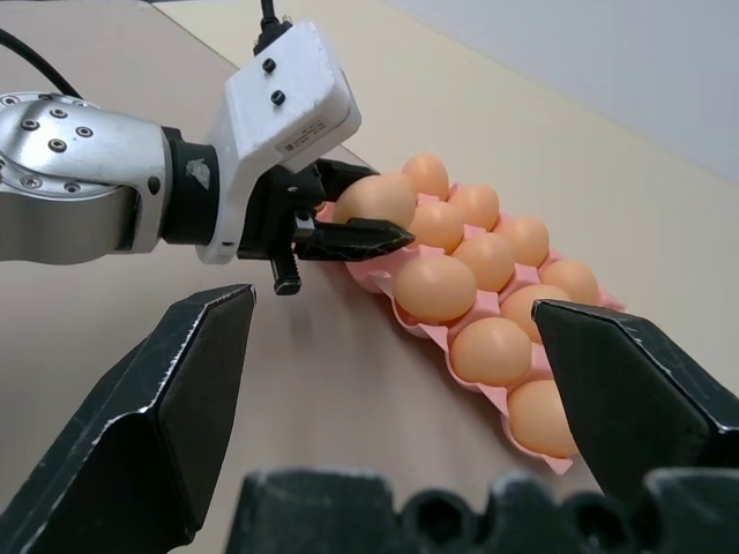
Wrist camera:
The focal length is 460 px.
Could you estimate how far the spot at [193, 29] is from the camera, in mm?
~578 mm.
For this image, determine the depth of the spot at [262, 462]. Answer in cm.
~21.6 cm.
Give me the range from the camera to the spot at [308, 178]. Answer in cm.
~21.7 cm.
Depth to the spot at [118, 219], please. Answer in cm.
~18.0 cm.
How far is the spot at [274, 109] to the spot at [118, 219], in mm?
~76 mm.
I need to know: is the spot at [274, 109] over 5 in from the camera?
Yes.
